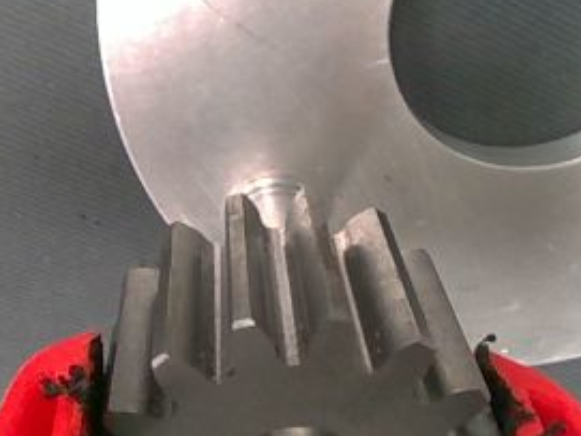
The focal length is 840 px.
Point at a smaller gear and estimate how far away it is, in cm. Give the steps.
Location: (301, 413)
Edges: (108, 402), (487, 402)
Apparent size = 487 - 108 = 379 px
True size ≈ 3.6 cm
Depth = focal length × true size / apparent size = 840 × 3.6 / 379 = 8.0 cm
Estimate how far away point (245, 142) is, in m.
0.14
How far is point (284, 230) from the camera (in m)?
0.09
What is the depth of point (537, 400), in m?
0.08
